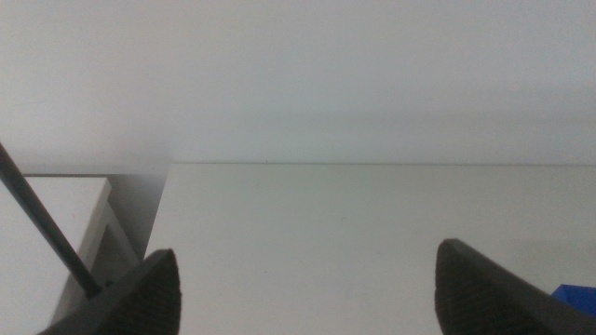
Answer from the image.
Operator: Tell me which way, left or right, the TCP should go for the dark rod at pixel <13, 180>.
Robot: I'd say left.
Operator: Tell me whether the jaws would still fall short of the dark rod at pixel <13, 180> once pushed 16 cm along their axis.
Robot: Yes.
